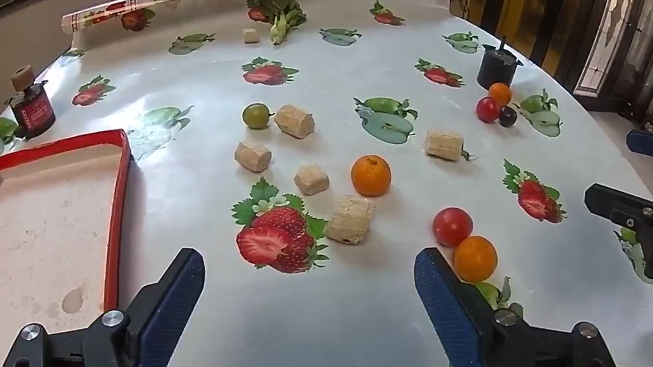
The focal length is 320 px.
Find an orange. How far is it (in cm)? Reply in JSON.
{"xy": [370, 175], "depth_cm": 25.5}
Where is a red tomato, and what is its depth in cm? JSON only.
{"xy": [452, 225], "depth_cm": 22.0}
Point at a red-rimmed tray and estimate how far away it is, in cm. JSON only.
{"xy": [116, 200], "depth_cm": 21.6}
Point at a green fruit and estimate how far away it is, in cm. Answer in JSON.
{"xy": [256, 114], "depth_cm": 31.5}
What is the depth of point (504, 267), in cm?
21.7
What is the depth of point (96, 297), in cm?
18.1
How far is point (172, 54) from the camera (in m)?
0.470
